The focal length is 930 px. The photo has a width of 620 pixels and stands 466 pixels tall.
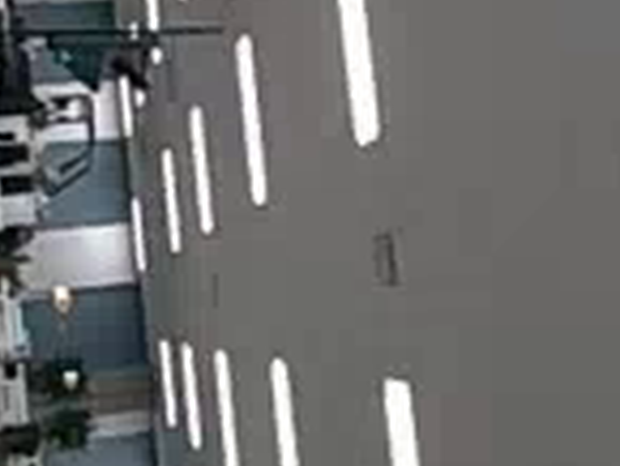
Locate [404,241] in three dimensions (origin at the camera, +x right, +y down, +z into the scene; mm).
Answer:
(425, 39, 4328)

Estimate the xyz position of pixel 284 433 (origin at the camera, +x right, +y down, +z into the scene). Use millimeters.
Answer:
(-197, 1451, 6727)

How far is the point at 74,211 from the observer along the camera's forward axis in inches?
432.92

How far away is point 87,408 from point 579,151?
906.1 cm

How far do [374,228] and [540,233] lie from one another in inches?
63.52

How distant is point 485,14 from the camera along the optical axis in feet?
11.06

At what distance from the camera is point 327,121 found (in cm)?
527.7

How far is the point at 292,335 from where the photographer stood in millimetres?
6458

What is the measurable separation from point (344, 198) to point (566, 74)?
2304mm

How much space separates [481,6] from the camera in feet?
11.20

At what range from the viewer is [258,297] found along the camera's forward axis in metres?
7.33

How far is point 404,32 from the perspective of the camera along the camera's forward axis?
4.12 meters

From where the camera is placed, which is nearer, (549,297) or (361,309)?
(549,297)

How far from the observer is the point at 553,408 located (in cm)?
316.1

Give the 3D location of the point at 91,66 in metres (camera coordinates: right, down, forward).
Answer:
(-1.631, -1.243, 6.822)

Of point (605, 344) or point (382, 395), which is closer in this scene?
point (605, 344)

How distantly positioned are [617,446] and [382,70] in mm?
2215

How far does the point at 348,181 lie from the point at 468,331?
150.2 centimetres

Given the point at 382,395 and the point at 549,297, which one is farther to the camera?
the point at 382,395

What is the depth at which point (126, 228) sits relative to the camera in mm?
11142

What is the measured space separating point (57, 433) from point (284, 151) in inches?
240.16
